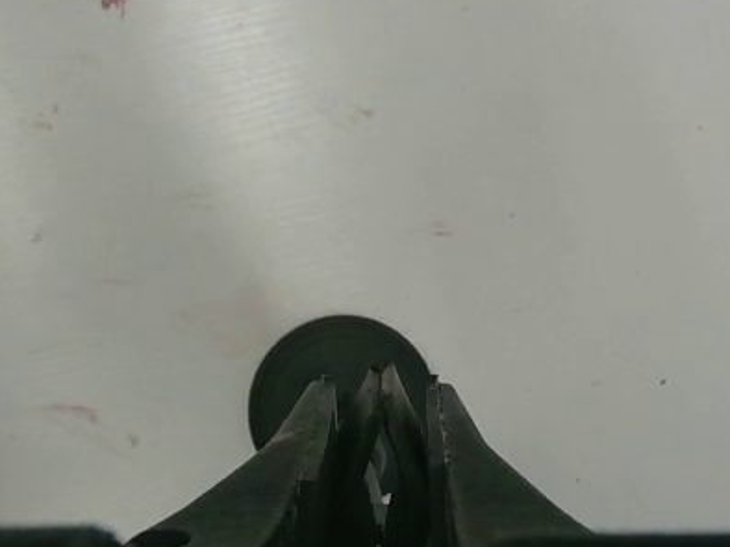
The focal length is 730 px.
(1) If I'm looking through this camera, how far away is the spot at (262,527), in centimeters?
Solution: 8 cm
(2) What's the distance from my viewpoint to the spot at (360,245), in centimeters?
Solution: 44 cm
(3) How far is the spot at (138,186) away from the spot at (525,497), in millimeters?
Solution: 375 mm
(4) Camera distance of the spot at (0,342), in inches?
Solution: 16 in
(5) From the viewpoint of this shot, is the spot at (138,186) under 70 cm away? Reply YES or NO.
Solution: YES
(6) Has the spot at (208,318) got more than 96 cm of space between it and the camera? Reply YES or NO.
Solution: NO
